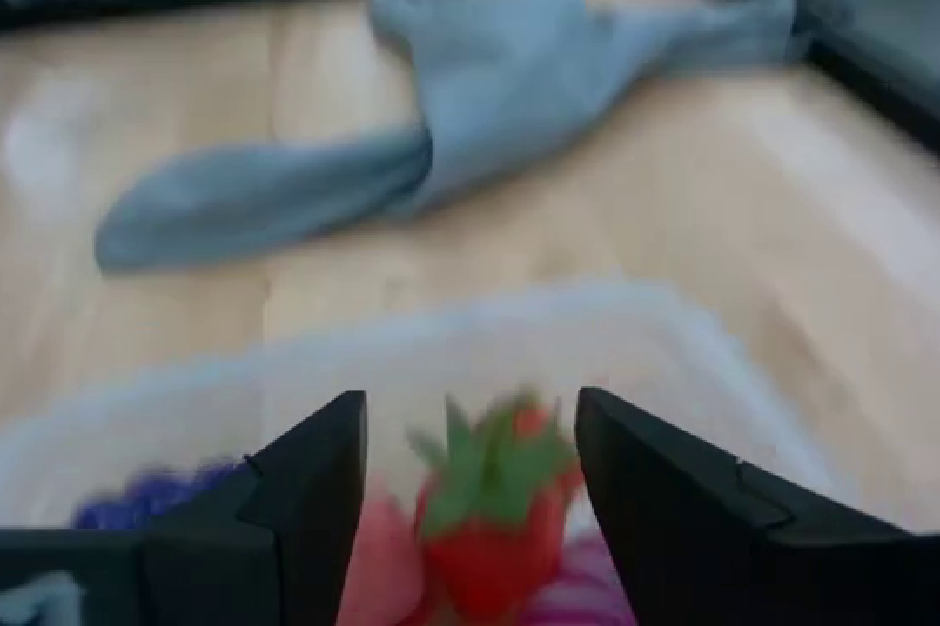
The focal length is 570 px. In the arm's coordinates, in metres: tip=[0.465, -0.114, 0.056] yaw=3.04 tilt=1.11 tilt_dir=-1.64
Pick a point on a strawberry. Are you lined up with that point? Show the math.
Strawberry: at (490, 515)
Spot straight below the gripper: (469, 540)
Offset right in the picture ≈ 0.003 m
Offset up in the picture ≈ -0.015 m (measured in the arm's xy plane; from this camera angle, the point appears above the landing spot)
Picture right, in the arm's axes = (cos(yaw), sin(yaw)) = (cos(3.04), sin(3.04)) = (-0.995, 0.101)
Picture up, in the arm's axes = (-sin(yaw), cos(yaw)) = (-0.101, -0.995)
Move = offset right × picture right + offset up × picture up = 0.003 × (-0.995, 0.101) + (-0.015) × (-0.101, -0.995) = (-0.001, 0.015) m
Goal = tip + move = (0.465, -0.114) + (-0.001, 0.015) = (0.464, -0.099) m
Length of the move = √((-0.001)² + 0.015²) = 0.015 m
Lined up (within 0.02 m)? 0.015 < 0.02, so yes
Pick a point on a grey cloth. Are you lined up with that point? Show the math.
Grey cloth: at (528, 63)
Spot straight below the gripper: (469, 540)
Offset right in the picture ≈ 0.038 m
Offset up in the picture ≈ 0.193 m
Picture right, in the arm's axes = (cos(yaw), sin(yaw)) = (cos(3.04), sin(3.04)) = (-0.995, 0.101)
Picture up, in the arm's axes = (-sin(yaw), cos(yaw)) = (-0.101, -0.995)
Move = offset right × picture right + offset up × picture up = 0.038 × (-0.995, 0.101) + 0.193 × (-0.101, -0.995) = (-0.057, -0.188) m
Goal = tip + move = (0.465, -0.114) + (-0.057, -0.188) = (0.408, -0.302) m
Length of the move = √((-0.057)² + (-0.188)²) = 0.196 m
Lined up (within 0.02 m)? 0.196 ≥ 0.02, so no
